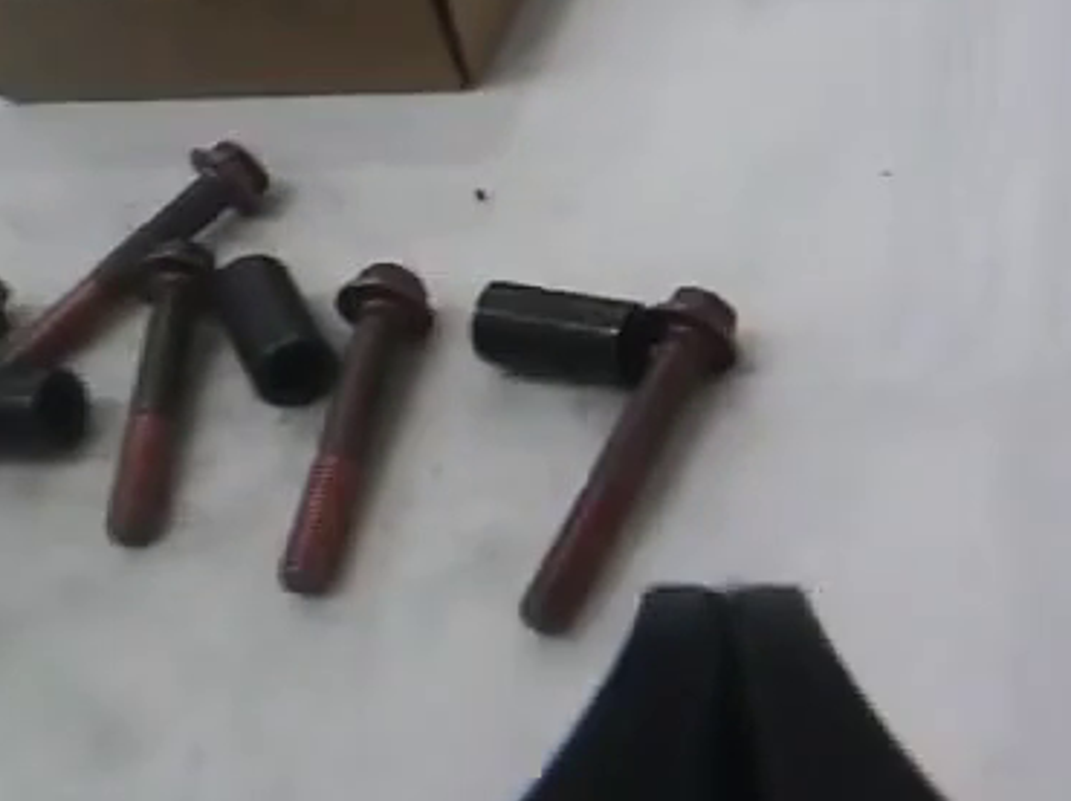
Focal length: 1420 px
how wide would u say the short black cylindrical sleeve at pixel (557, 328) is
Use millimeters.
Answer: It's about 17 mm across.
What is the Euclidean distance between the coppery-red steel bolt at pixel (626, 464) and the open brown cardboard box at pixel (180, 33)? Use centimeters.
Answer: That's roughly 19.0 cm.
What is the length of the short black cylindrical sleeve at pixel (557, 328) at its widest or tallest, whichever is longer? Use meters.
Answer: That's around 0.037 m.
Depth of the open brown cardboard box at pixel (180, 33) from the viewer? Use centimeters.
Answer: I'd say 36.9 cm.
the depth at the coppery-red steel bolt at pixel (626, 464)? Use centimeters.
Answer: That's 26.3 cm.
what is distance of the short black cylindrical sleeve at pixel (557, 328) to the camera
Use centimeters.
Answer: I'd estimate 28.2 cm.
